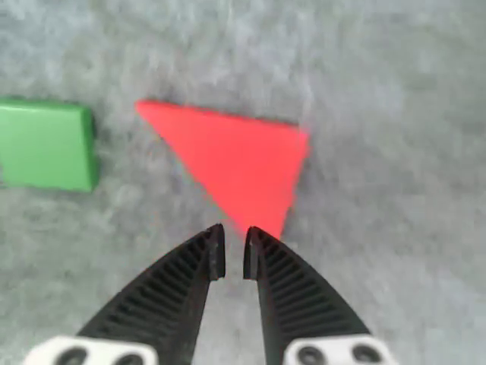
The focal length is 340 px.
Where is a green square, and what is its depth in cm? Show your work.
Pixel: (47, 144)
Edge pixels: (46, 187), (51, 101)
Size in the image = √((51 − 46)² + (187 − 101)²) = 86 px
Actual size ≈ 3.6 cm
Distance from the camera = focal length × actual size ÷ size in the image = 340 × 3.6 ÷ 86 = 14.2 cm
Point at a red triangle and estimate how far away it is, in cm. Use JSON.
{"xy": [243, 163], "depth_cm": 15.0}
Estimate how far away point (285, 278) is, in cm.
10.1
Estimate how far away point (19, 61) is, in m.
0.13
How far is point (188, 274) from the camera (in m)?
0.10
